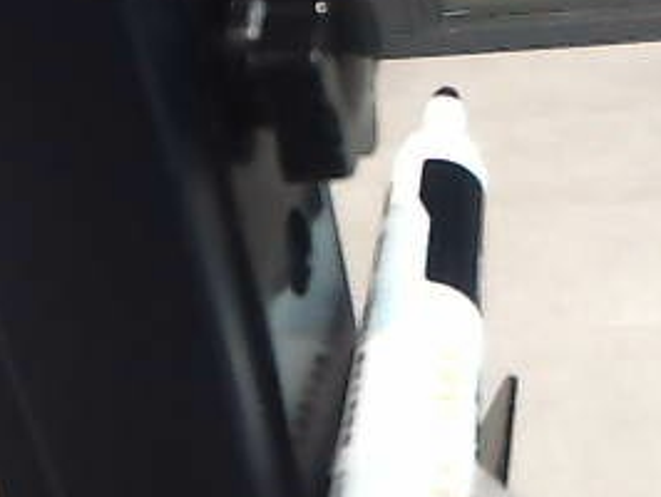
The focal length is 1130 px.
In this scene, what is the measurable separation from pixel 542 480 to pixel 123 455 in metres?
1.199

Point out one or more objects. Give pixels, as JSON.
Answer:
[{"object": "pen", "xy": [411, 446]}]

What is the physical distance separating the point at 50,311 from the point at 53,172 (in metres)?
0.014

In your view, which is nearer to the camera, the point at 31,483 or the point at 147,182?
the point at 147,182

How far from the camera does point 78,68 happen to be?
8.7 centimetres

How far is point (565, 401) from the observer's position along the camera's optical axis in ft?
4.430

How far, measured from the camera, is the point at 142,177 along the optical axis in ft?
0.299

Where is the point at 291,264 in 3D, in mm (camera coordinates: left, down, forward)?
(4, 2, 112)

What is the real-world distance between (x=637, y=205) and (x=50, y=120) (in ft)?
5.405

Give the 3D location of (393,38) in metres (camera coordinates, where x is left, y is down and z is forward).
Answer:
(-0.122, -0.415, 2.216)

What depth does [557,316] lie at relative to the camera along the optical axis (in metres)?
1.482

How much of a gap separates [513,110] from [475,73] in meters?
0.186

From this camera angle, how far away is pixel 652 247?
1.573m

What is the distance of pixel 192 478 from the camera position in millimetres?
109

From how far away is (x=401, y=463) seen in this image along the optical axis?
0.379ft

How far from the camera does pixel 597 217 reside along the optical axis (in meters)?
1.659

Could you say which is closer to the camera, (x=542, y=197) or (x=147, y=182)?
(x=147, y=182)

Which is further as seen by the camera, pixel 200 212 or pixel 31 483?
pixel 31 483
